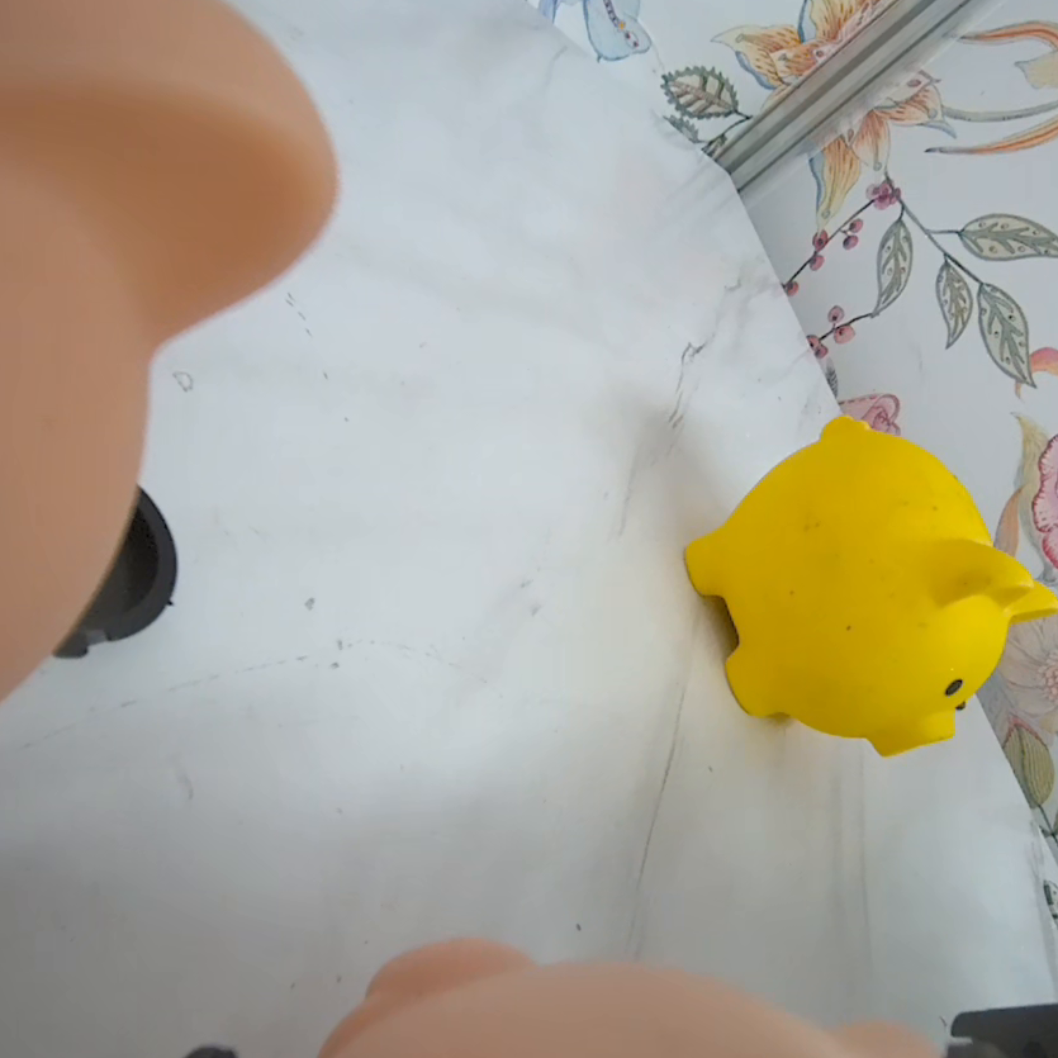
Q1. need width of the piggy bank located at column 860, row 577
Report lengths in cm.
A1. 10.9

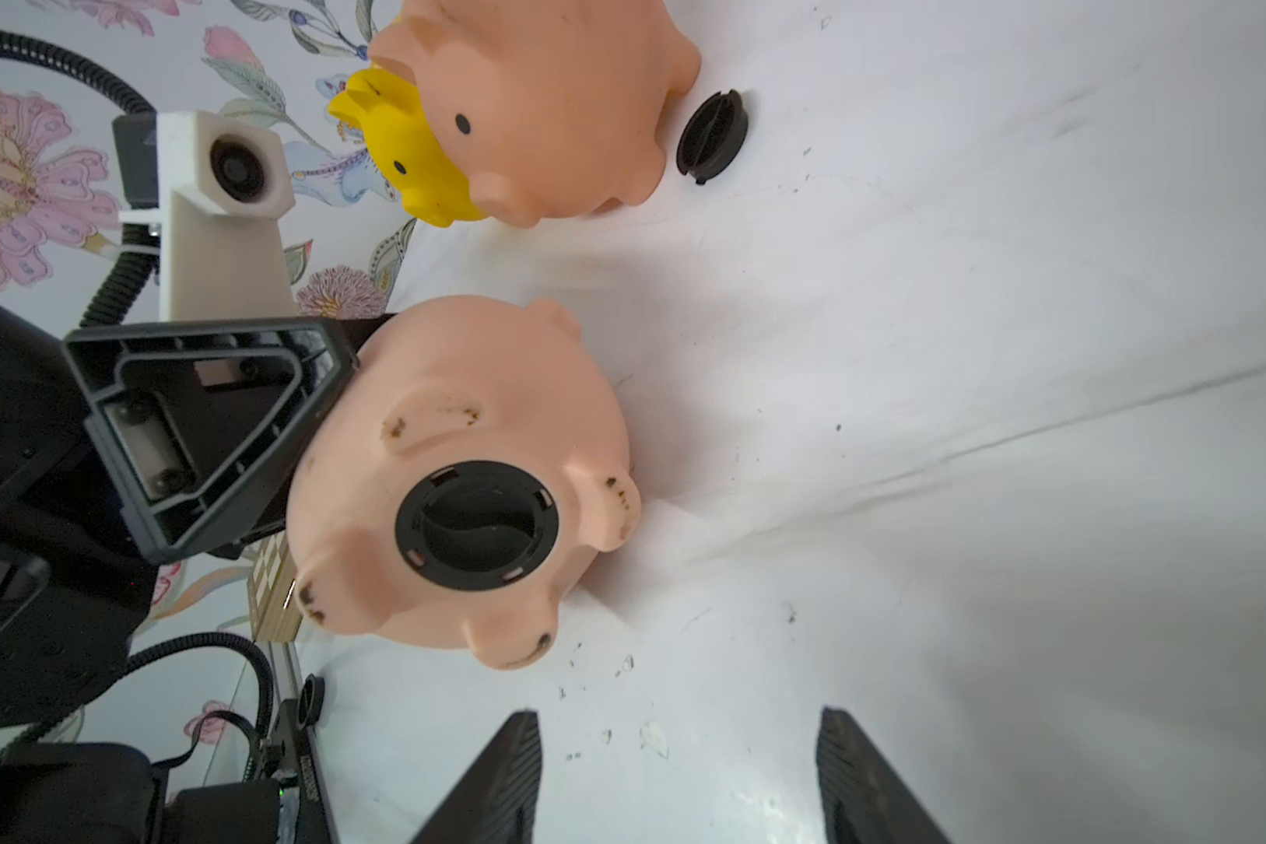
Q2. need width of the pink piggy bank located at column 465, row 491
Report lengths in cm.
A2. 8.8

